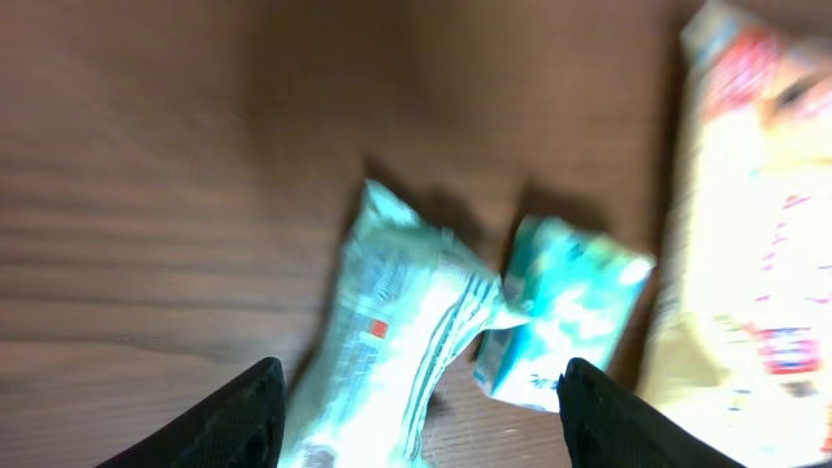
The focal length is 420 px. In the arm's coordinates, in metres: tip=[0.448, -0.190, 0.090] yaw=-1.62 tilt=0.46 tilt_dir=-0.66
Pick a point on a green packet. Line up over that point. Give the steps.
Green packet: at (420, 299)
Going straight down, the gripper lands at: (373, 317)
Error right in the image ≈ 0.016 m
Error up in the image ≈ 0.007 m
Image right, in the arm's axes = (cos(yaw), sin(yaw)) = (cos(-1.62), sin(-1.62)) = (-0.049, -0.999)
Image up, in the arm's axes = (-sin(yaw), cos(yaw)) = (0.999, -0.049)
Move = error right × image right + error up × image up = 0.016 × (-0.049, -0.999) + 0.007 × (0.999, -0.049) = (0.006, -0.016) m
Target = tip + move = (0.448, -0.190) + (0.006, -0.016) = (0.454, -0.206) m
Length of the move = √(0.006² + (-0.016)²) = 0.017 m
Lined up before moving (within 0.02 m)? 0.017 < 0.02, so yes
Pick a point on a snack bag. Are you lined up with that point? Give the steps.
Snack bag: at (576, 278)
Going straight down, the gripper lands at: (373, 317)
Error right in the image ≈ 0.079 m
Error up in the image ≈ 0.012 m
Image right, in the arm's axes = (cos(yaw), sin(yaw)) = (cos(-1.62), sin(-1.62)) = (-0.049, -0.999)
Image up, in the arm's axes = (-sin(yaw), cos(yaw)) = (0.999, -0.049)
Move = error right × image right + error up × image up = 0.079 × (-0.049, -0.999) + 0.012 × (0.999, -0.049) = (0.008, -0.080) m
Target = tip + move = (0.448, -0.190) + (0.008, -0.080) = (0.456, -0.270) m
Length of the move = √(0.008² + (-0.080)²) = 0.080 m
Lined up (within 0.02 m)? 0.080 ≥ 0.02, so no
